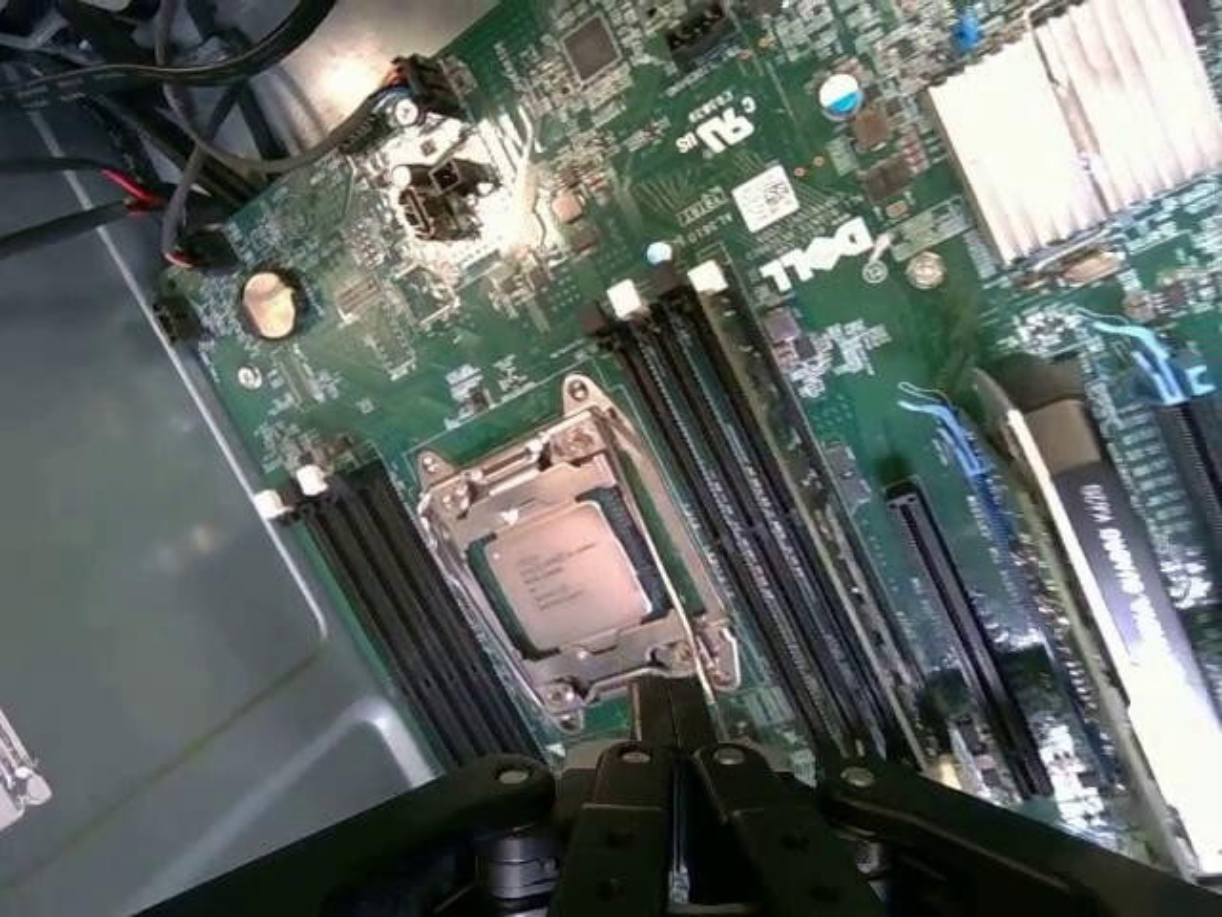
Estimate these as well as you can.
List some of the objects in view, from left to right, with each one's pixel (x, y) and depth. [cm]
black cable: [33, 237]; 19.6 cm
black cable: [46, 165]; 23.1 cm
black cable: [81, 86]; 17.9 cm
black cable: [176, 98]; 18.1 cm
black cable: [176, 209]; 20.4 cm
silver CPU processor: [568, 541]; 21.7 cm
green motherboard: [619, 339]; 19.4 cm
silver heat sink: [1100, 109]; 15.0 cm

